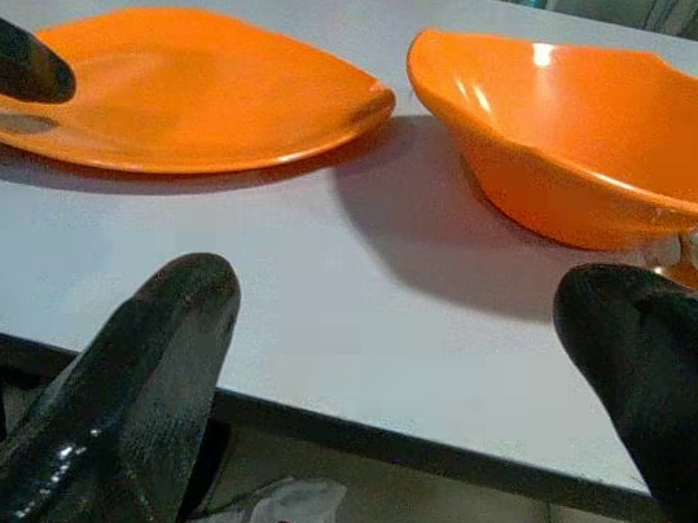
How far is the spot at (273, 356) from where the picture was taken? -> 16.3cm
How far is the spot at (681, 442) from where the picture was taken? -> 7.0cm
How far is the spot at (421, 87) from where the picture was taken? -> 21.0cm
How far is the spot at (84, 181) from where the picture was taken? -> 21.8cm
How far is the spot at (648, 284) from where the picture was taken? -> 8.0cm
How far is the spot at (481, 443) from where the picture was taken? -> 15.0cm
